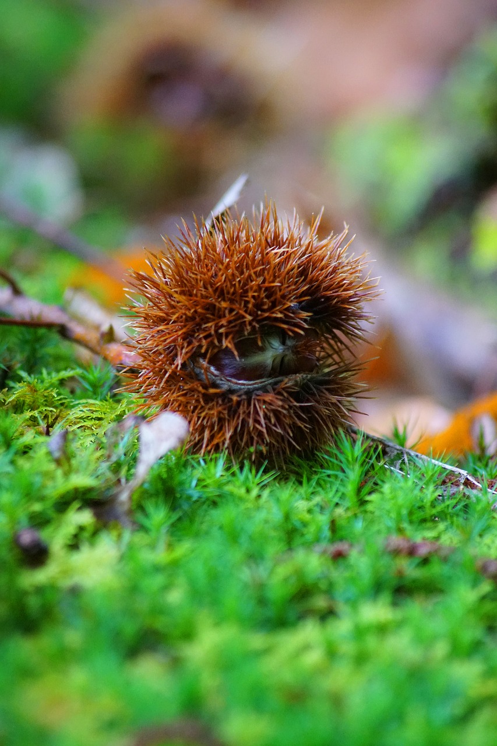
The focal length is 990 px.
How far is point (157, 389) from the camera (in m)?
0.241
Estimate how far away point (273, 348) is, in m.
0.240
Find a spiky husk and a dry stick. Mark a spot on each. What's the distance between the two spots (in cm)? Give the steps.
Spiky husk: at (252, 308), depth ≈ 23.3 cm
Dry stick: at (419, 457), depth ≈ 24.5 cm
Difference in the image plane ≈ 5.5 cm
Depth difference = 24.5 - 23.3 = 1.2 cm
Total distance = √(difference in the image plane² + depth difference²) = √(5.5² + 1.2²) = 5.6 cm
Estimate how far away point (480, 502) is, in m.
0.228
